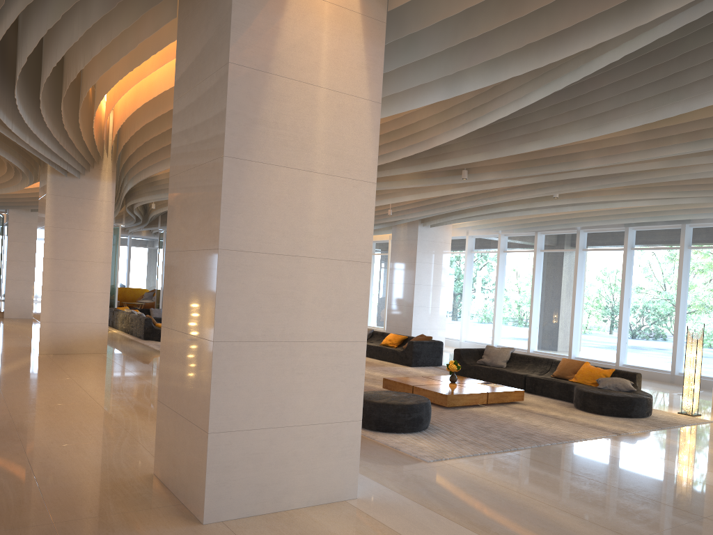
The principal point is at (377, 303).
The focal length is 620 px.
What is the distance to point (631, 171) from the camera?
848 cm

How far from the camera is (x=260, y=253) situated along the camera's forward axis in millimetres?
4330

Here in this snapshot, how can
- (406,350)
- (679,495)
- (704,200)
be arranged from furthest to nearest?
1. (406,350)
2. (704,200)
3. (679,495)

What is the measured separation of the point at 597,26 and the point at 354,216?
2199 mm

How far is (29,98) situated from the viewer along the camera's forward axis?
8.32m

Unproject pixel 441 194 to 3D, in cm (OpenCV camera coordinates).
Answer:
(120, -205, 1162)

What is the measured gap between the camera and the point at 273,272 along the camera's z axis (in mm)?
4398

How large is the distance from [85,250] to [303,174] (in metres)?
9.60

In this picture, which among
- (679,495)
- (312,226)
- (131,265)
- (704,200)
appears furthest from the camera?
(131,265)

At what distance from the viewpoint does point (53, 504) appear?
4.41 m

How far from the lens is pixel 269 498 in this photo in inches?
176

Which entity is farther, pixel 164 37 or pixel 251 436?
pixel 164 37

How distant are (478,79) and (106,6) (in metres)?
3.09

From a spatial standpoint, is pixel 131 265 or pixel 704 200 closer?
pixel 704 200

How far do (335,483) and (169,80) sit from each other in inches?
209

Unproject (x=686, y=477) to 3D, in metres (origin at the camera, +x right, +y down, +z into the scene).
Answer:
(3.05, 1.72, 6.11)

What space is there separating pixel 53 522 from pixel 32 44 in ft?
13.4

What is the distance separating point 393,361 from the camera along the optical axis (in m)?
14.0

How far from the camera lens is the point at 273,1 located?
4288 mm

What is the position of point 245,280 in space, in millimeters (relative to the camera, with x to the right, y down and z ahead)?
(-918, -158, 4279)

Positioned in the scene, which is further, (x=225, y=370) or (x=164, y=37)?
(x=164, y=37)

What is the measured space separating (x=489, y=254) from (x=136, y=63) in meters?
13.4

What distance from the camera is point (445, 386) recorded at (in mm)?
9550
